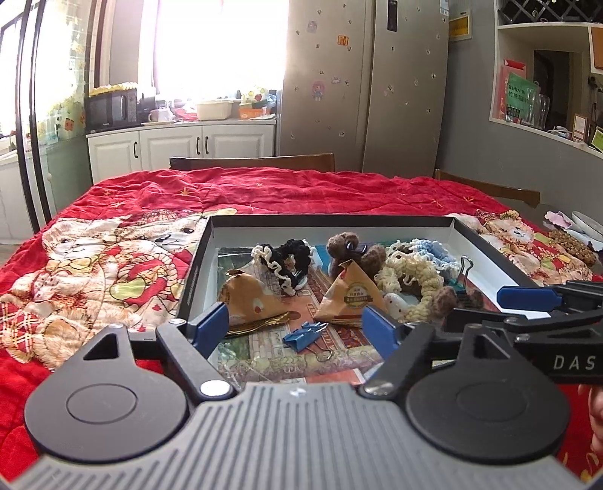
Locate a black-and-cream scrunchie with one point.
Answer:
[286,264]

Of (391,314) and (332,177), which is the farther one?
(332,177)

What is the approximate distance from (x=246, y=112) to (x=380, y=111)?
0.891 metres

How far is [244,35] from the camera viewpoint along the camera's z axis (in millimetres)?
1696

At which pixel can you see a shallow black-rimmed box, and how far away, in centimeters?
[328,221], 31.8 centimeters

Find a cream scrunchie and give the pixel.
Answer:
(407, 278)

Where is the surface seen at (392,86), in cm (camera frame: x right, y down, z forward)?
(49.0, -79.5, 125.1)

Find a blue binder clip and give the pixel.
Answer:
(305, 333)

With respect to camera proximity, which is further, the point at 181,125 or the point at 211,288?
the point at 181,125

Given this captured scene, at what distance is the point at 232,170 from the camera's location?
57.1 cm

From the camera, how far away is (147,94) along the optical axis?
158.9cm

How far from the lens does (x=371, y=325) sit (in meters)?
0.129

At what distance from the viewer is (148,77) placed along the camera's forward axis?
1699 mm

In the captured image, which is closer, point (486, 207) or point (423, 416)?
point (423, 416)

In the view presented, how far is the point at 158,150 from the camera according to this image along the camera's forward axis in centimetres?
159.8

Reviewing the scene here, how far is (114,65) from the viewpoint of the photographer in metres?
1.548

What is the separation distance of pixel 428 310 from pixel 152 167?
6.152ft

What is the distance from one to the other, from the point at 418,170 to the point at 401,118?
32.0 cm

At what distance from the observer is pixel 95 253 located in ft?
0.910

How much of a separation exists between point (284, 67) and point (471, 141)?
40.49 inches

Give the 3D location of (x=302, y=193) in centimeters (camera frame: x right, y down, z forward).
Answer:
(0.6, -7.9, 47.4)
